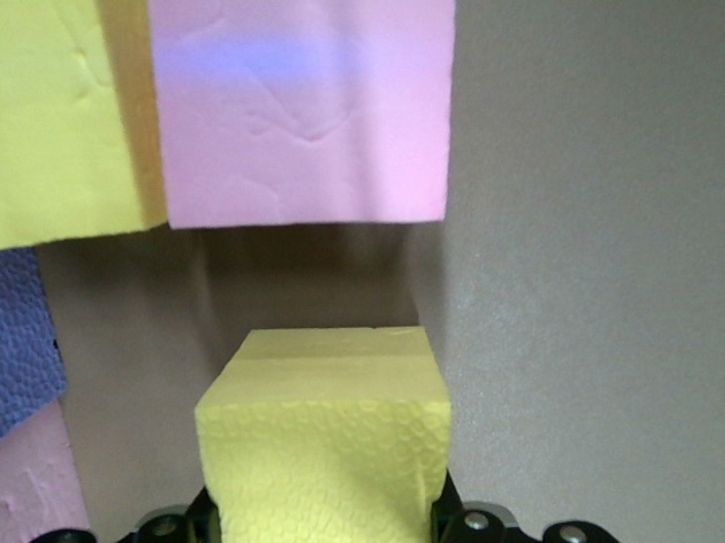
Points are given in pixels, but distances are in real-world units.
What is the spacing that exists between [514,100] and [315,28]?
8.4 centimetres

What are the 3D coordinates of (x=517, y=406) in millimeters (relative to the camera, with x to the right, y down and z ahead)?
(57, 50, 190)

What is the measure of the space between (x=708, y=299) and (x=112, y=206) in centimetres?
19.1

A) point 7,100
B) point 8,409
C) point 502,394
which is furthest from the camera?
point 502,394

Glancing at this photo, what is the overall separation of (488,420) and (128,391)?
5.24 inches

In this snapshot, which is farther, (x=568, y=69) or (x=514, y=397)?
(x=514, y=397)

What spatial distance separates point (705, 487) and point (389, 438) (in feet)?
0.52

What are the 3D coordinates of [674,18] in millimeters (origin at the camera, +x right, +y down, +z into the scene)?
(98, -79, 161)

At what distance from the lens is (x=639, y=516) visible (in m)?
0.20

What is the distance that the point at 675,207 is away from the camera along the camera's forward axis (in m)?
0.17

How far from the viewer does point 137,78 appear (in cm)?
11.9

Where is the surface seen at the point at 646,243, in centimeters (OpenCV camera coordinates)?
(9.8, -0.9, 17.7)

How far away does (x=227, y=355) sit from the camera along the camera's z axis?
0.610 feet

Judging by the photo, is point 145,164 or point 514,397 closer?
point 145,164

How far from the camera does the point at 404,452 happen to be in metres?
0.12

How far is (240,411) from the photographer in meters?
0.11

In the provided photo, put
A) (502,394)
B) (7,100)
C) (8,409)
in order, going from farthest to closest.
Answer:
(502,394), (8,409), (7,100)

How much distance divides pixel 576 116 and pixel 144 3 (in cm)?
13.0

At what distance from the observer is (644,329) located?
0.602 feet

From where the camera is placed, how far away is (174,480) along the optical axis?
7.78 inches

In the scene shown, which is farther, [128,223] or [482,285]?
[482,285]

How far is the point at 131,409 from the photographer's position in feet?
0.63
